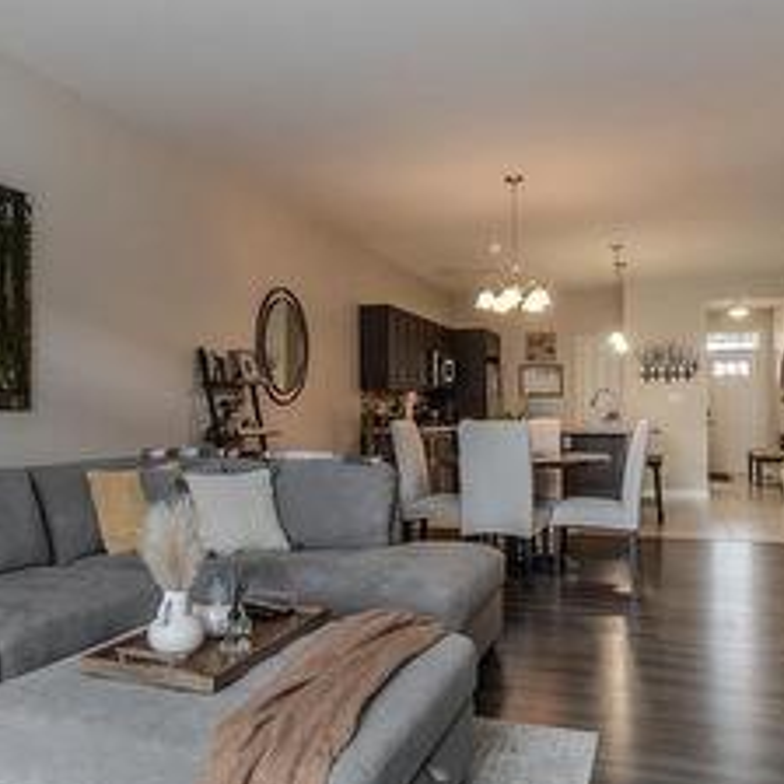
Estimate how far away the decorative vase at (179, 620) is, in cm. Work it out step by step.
Edge pixels: (175, 590), (175, 660)
Real span ≈ 17.0 cm
Span in the image = 660 − 590 = 70 px
Focal length ≈ 830 px
Depth = focal length × real span / span in the image = 830 × 17.0 / 70 = 201.6 cm
